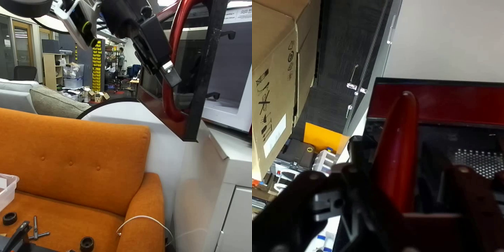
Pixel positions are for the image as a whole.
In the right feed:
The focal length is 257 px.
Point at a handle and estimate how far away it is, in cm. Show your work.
Position in the image: (399, 164)
Endpoints: (377, 150), (416, 152)
Apparent size = sqrt((416 - 377)^2 + (152 - 150)^2) = 39 px
Physical size: about 2.5 cm
Depth = focal length * physical size / apparent size = 257 * 2.5 / 39 = 16.5 cm
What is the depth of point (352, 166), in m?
0.129
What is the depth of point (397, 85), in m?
0.229
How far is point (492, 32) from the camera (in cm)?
37.1
